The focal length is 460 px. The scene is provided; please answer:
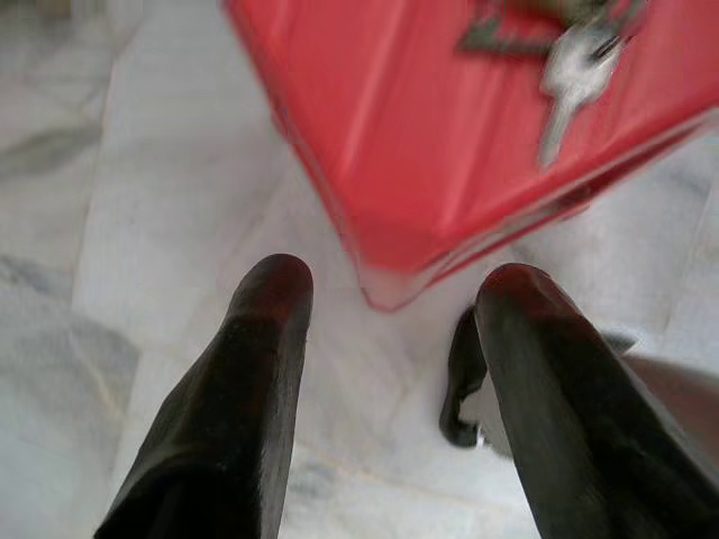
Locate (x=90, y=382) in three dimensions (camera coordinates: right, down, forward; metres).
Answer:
(-0.411, 0.170, 0.684)

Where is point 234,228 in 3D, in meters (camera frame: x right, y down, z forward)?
(-0.185, -0.060, 0.659)

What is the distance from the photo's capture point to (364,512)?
0.644m

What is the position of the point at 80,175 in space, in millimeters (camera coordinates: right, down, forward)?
(-428, -143, 687)

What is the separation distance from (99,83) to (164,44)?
120 mm

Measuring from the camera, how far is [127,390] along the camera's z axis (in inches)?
26.74

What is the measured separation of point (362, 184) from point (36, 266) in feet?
2.281

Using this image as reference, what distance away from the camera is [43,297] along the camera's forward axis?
0.691m

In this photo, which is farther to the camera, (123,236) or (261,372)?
(123,236)

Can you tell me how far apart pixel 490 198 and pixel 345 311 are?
45.7cm

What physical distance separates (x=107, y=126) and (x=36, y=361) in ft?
1.229

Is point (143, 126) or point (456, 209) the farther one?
point (143, 126)

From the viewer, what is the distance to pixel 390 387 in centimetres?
63.9

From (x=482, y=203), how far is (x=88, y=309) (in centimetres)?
67.6

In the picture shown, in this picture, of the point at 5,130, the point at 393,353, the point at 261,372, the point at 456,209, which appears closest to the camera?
the point at 261,372

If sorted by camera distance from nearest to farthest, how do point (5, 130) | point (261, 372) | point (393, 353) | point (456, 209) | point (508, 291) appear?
point (261, 372), point (508, 291), point (456, 209), point (393, 353), point (5, 130)

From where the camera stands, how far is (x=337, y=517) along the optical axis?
0.647m

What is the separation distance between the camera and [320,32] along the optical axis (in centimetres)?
21.0

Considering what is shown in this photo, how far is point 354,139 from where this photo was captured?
0.208 metres

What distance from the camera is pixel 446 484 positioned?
63.4 cm

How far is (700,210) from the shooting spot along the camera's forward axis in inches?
24.38

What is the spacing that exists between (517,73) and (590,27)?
36 millimetres

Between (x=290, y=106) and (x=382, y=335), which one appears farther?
(x=382, y=335)
